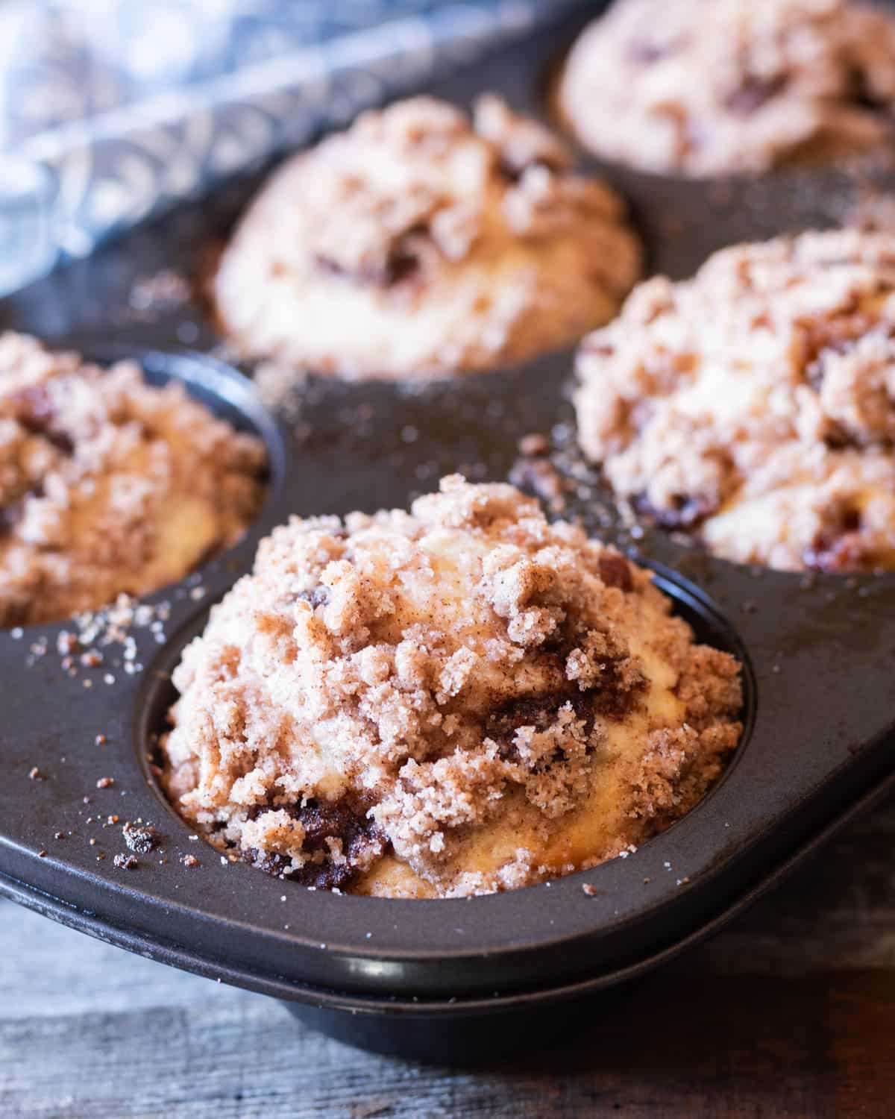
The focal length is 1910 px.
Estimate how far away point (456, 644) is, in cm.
22.9
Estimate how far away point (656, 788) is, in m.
0.228
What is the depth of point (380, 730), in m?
0.224
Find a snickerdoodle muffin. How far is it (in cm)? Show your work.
Location: (444, 704)
Opposite edges: (171, 718), (740, 691)
Span in pixels = √((740 − 171)² + (718 − 691)²) = 570 px
True span ≈ 6.8 cm
Distance = focal length × true span / span in pixels = 1910 × 6.8 / 570 = 22.8 cm
